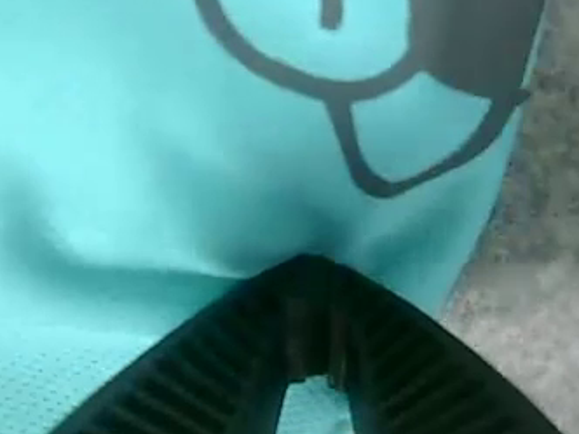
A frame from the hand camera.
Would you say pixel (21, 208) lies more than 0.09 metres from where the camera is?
Yes.
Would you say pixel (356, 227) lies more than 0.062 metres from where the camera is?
Yes.
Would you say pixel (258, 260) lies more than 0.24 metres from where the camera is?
No.
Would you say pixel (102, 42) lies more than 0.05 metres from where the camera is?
Yes.
